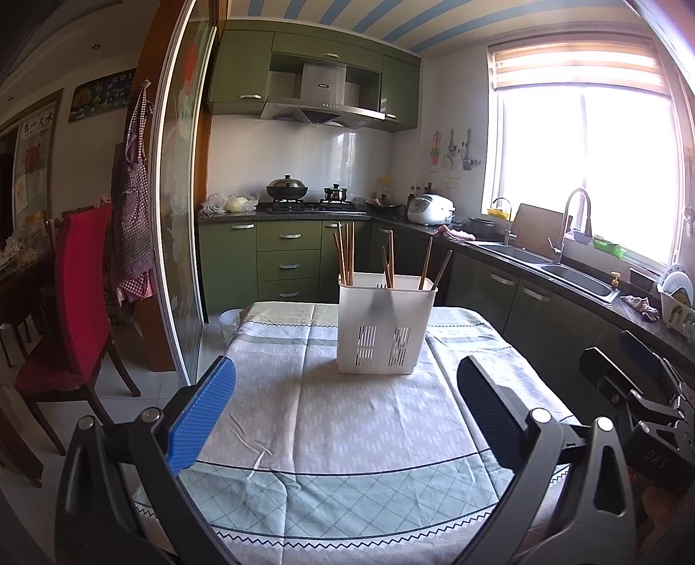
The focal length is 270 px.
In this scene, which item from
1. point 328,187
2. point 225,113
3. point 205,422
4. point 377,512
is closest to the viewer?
point 205,422

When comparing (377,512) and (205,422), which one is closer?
(205,422)

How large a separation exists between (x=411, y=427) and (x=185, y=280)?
1.339 metres

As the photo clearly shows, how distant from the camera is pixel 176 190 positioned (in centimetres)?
100.3

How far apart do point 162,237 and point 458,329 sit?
3.274 ft

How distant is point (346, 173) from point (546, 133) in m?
1.753

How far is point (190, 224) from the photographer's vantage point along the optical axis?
1.410 meters

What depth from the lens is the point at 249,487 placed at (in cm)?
21.4

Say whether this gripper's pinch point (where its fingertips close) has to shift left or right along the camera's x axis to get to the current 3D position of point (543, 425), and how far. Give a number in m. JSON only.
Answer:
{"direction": "right", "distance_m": 0.062}

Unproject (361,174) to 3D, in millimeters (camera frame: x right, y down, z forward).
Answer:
(151, -1051, 2392)

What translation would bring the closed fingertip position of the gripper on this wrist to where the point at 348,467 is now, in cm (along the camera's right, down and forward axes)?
(0.4, 17.6, 12.8)

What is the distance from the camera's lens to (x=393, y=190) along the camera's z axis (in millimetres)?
2419

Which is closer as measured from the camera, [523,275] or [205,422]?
[205,422]

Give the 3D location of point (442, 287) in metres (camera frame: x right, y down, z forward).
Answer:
(0.517, 0.010, 1.360)

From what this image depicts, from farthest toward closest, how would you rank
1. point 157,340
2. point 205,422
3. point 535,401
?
1. point 157,340
2. point 535,401
3. point 205,422

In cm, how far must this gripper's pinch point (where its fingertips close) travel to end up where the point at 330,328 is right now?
43.6

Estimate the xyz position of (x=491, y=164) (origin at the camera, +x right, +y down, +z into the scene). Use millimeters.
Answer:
(1042, -856, 1563)

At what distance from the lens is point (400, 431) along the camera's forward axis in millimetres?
315

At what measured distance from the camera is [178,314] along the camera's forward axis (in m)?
1.005

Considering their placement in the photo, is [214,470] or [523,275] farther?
[523,275]

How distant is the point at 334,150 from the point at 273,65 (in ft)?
3.234

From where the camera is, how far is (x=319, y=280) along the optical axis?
2.032 m

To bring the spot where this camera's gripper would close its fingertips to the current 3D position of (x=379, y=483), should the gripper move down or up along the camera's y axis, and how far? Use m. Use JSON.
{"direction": "down", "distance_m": 0.187}

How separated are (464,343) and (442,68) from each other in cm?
239.8

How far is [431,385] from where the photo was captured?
0.403 metres

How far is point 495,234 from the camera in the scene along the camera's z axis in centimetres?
150.7

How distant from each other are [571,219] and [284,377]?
1.565 metres
